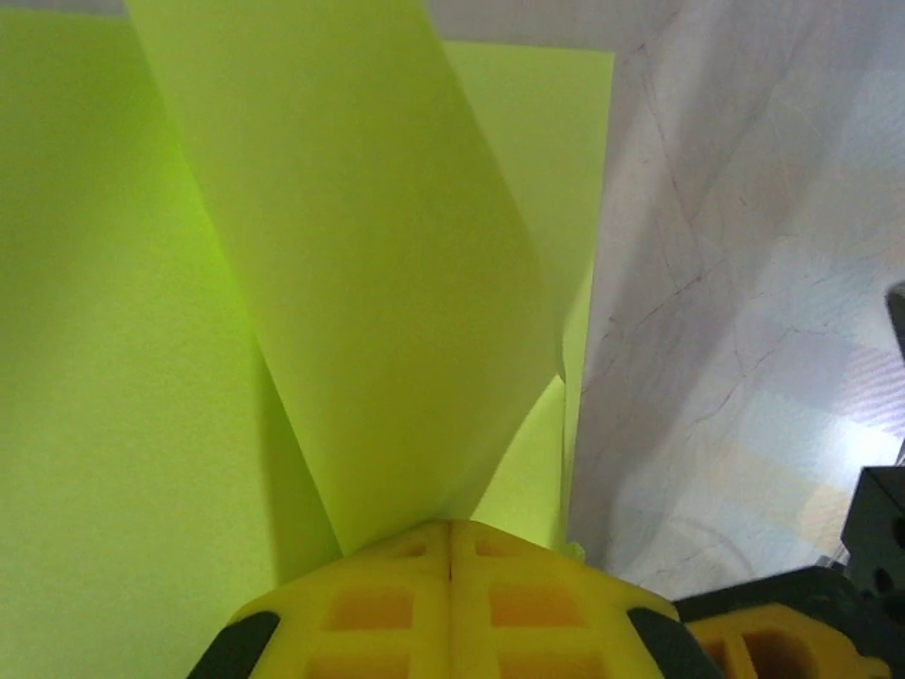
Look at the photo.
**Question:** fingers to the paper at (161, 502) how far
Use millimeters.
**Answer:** About 49 millimetres

